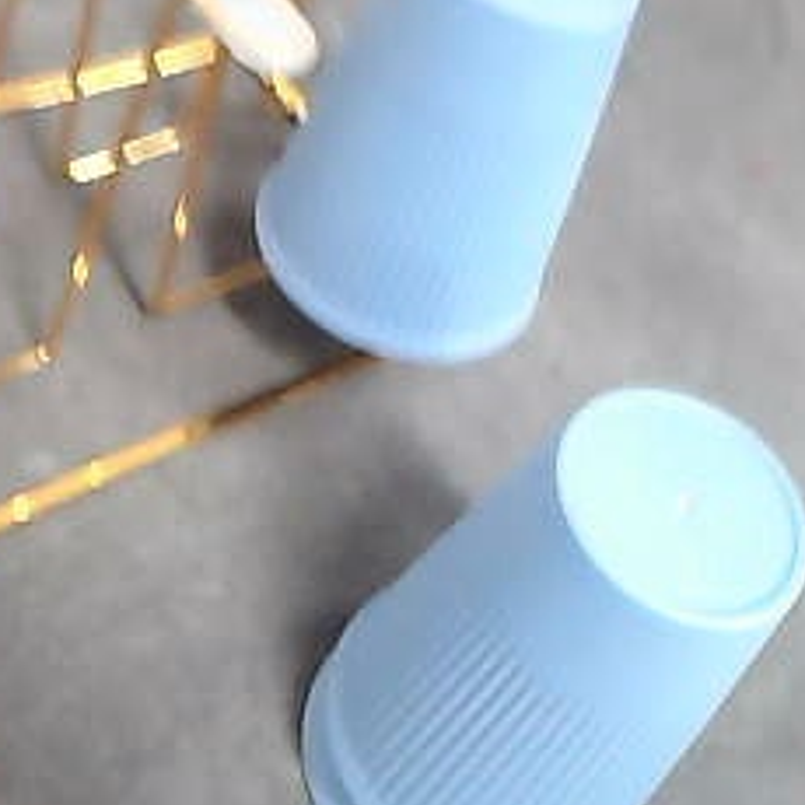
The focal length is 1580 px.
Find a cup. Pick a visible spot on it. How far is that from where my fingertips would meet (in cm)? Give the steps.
Where the fingertips would meet: pixel (493, 740), depth ≈ 12.3 cm
Cup: pixel (519, 687), depth ≈ 31.6 cm
Forward = object depth - fingertip depth = 31.6 - 12.3 = 19.3 cm
Right of the fingertips ≈ 0.7 cm
Down from the fingertips ≈ 3.6 cm
Distance = √(forward² + right² + down²) = √(19.3² + 0.7² + 3.6²) = 19.6 cm
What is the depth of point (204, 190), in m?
0.491
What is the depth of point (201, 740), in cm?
38.4
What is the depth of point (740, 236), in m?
0.575
